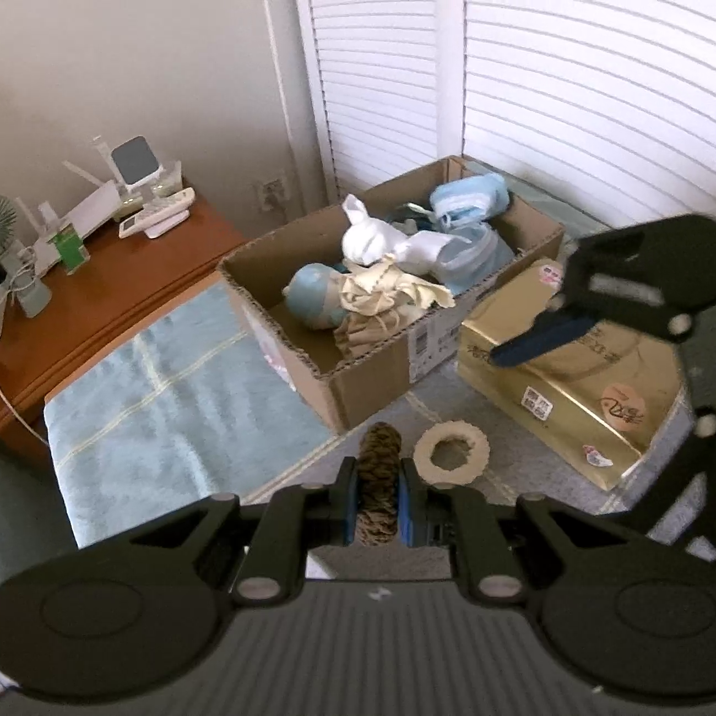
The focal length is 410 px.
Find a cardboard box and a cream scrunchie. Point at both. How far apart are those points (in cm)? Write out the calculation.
Cardboard box: at (596, 399), depth ≈ 19.6 cm
Cream scrunchie: at (446, 431), depth ≈ 25.0 cm
Difference in the image plane ≈ 7.7 cm
Depth difference = 25.0 - 19.6 = 5.4 cm
Total distance = √(difference in the image plane² + depth difference²) = √(7.7² + 5.4²) = 9.4 cm
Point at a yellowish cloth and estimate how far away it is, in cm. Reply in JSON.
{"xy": [385, 299], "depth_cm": 26.2}
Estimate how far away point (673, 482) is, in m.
0.108
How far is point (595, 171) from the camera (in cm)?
36.8
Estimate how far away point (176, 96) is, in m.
0.600
